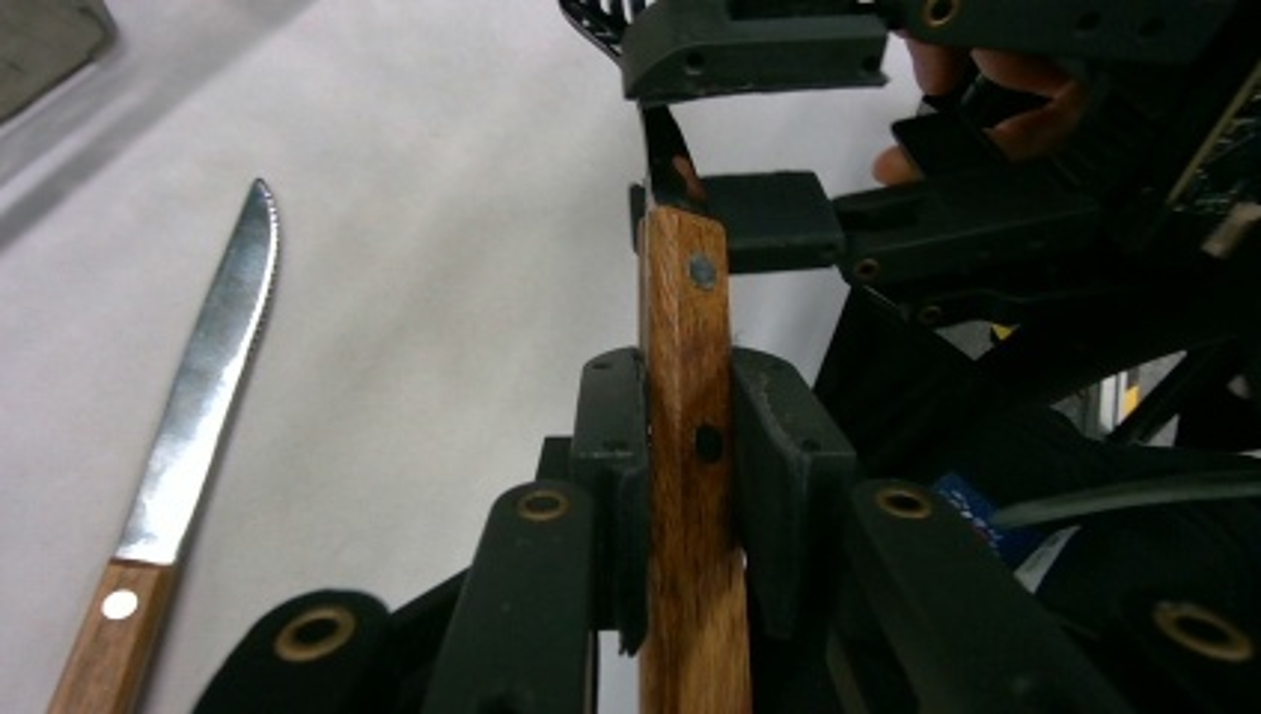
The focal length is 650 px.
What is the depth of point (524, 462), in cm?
18.8
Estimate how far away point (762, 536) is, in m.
0.078
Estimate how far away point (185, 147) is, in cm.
18.9
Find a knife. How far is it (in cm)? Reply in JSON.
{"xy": [102, 676], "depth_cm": 13.6}
